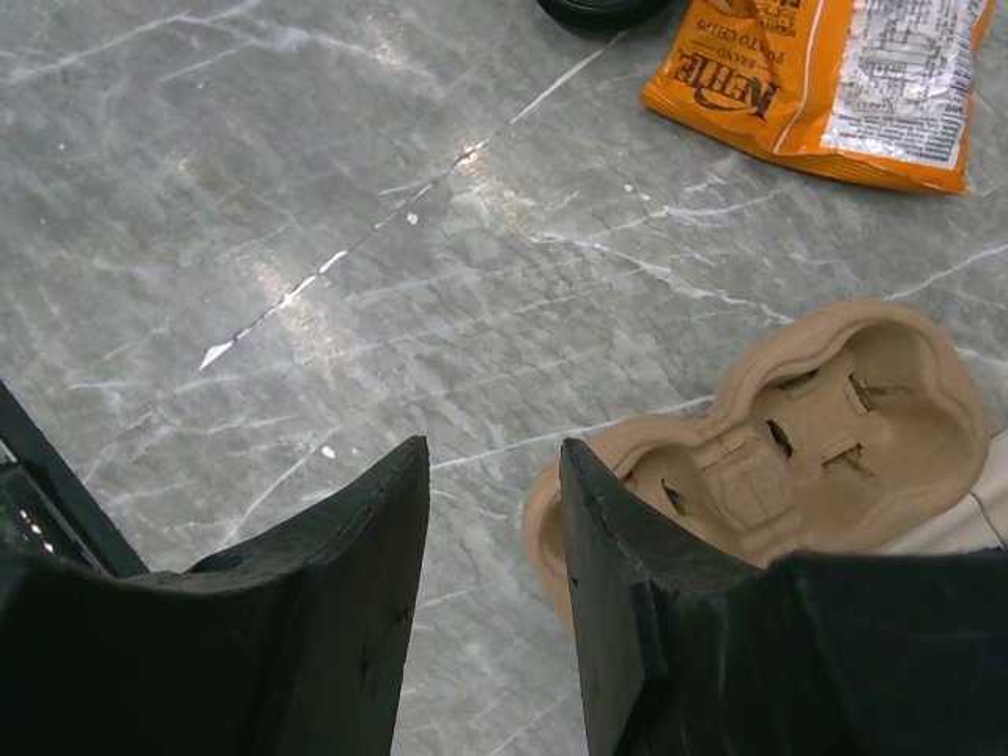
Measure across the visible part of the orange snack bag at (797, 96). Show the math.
Physical span ≈ 15.5 cm
Opposite edges: (643, 96), (969, 96)
Apparent span = 969 - 643 = 326 px
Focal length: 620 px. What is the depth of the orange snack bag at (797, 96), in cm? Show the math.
Distance from the camera = focal length · physical span / apparent span = 620 · 15.5 / 326 = 29.5 cm
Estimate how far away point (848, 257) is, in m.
0.340
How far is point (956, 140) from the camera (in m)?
0.301
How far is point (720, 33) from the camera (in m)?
0.310
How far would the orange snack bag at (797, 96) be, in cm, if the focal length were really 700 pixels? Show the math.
Distance from the camera = focal length · physical span / apparent span = 700 · 15.5 / 326 = 33.3 cm
